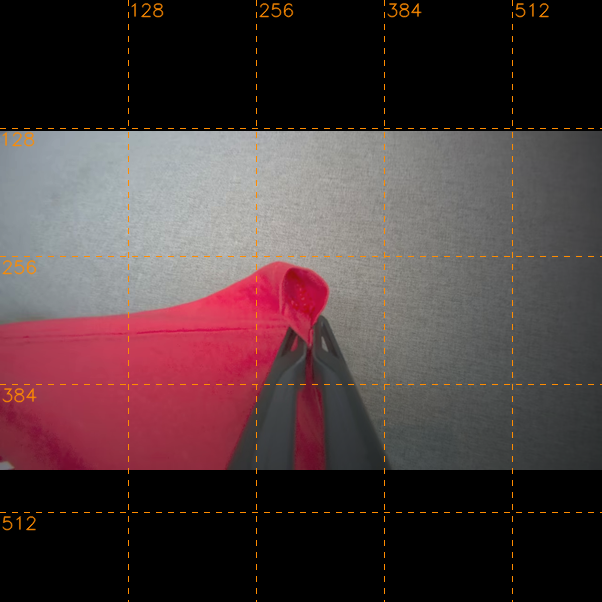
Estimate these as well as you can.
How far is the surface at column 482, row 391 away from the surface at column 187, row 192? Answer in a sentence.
Between the surface at column 482, row 391 and the surface at column 187, row 192, the distance is 30.0 cm.
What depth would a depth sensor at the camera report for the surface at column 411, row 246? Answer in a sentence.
Looking through the camera, the surface at column 411, row 246 is about 18.2 cm away.
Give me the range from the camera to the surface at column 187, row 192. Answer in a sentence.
The surface at column 187, row 192 is at a depth of 22.8 cm.
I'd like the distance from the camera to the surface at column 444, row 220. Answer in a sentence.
Relative to the camera, the surface at column 444, row 220 sits at a depth of 18.5 cm.
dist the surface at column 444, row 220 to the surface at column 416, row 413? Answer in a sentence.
Between the surface at column 444, row 220 and the surface at column 416, row 413, the distance is 15.0 cm.
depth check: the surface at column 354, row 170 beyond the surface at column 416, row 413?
yes
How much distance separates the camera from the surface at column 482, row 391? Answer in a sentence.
The distance from the camera to the surface at column 482, row 391 is 15.4 cm.
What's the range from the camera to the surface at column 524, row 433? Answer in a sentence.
The surface at column 524, row 433 sits 14.6 cm from the camera.
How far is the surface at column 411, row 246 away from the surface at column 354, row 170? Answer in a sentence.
The 3D distance between the surface at column 411, row 246 and the surface at column 354, row 170 comes to 9.0 cm.
